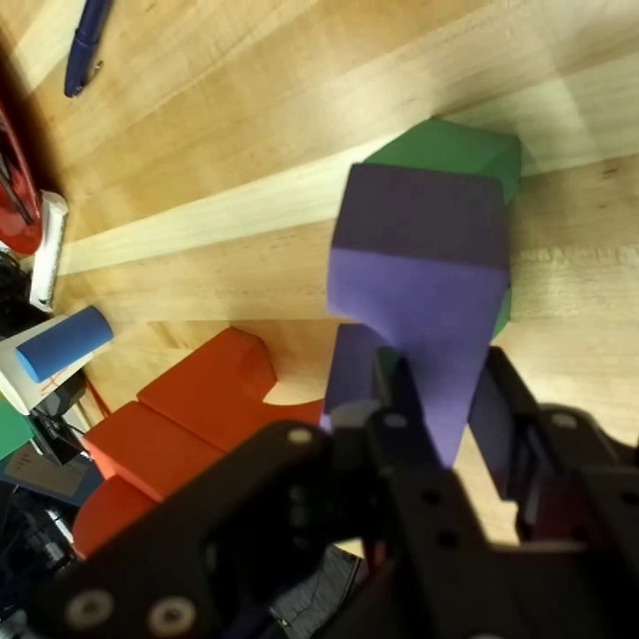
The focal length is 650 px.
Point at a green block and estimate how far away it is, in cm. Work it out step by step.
Pixel: (468, 151)
Edges: (397, 137), (521, 173)
Size in the image = √((521 − 397)² + (173 − 137)²) = 129 px
Physical size ≈ 4.1 cm
Distance from the camera = focal length × physical size ÷ size in the image = 650 × 4.1 ÷ 129 = 20.7 cm
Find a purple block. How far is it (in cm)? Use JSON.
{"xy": [419, 284], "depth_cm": 14.8}
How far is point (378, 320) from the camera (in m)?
0.157
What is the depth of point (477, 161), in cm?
19.1
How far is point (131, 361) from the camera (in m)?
0.590
